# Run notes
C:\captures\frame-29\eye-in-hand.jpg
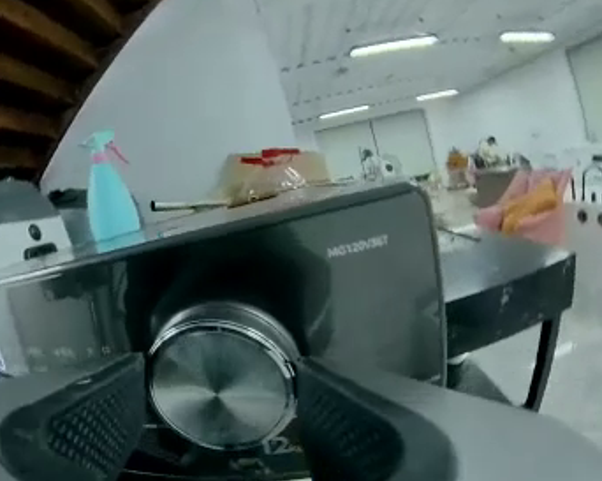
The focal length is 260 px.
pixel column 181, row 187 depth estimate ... 152.6 centimetres
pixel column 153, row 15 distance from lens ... 119.9 centimetres
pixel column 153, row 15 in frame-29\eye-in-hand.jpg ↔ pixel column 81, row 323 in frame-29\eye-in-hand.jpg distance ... 204.4 centimetres
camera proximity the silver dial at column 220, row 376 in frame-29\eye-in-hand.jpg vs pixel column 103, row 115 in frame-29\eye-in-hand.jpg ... the silver dial at column 220, row 376 in frame-29\eye-in-hand.jpg
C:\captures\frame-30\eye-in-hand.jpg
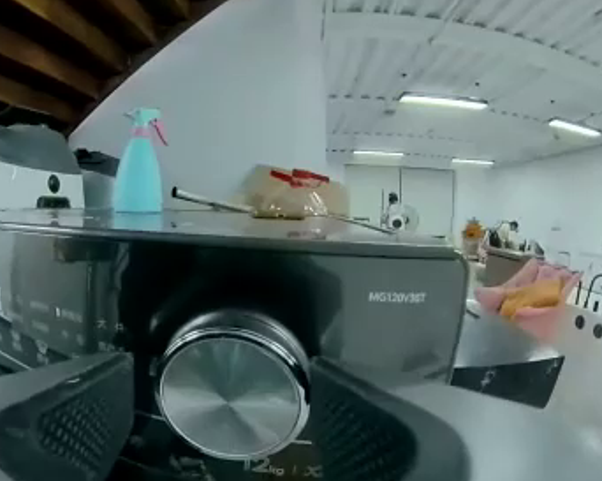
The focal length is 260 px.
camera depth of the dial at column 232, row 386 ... 8.3 centimetres
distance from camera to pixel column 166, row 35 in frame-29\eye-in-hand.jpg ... 127.2 centimetres
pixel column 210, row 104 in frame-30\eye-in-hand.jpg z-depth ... 149.4 centimetres
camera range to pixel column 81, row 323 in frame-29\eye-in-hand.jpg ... 9.0 centimetres
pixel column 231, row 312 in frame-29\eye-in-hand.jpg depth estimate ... 9.1 centimetres
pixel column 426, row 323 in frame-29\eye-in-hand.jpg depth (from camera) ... 11.8 centimetres
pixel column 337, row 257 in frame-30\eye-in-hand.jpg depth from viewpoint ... 10.9 centimetres
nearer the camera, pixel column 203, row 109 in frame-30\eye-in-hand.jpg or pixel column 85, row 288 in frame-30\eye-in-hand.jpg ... pixel column 85, row 288 in frame-30\eye-in-hand.jpg
